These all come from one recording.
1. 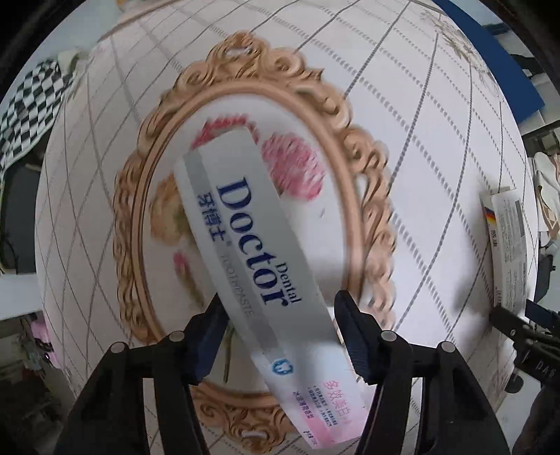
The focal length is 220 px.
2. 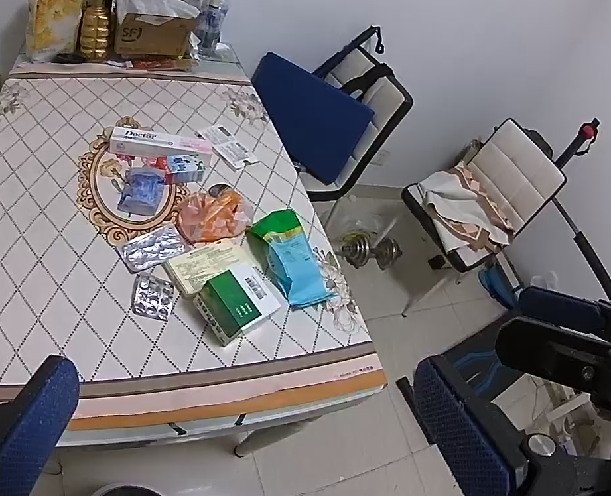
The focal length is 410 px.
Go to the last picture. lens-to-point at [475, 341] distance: 167 cm.
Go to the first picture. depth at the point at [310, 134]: 13 cm.
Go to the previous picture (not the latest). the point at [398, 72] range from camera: 12 cm.
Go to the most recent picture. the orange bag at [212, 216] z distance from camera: 68 cm.
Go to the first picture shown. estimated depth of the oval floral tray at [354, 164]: 13 cm.
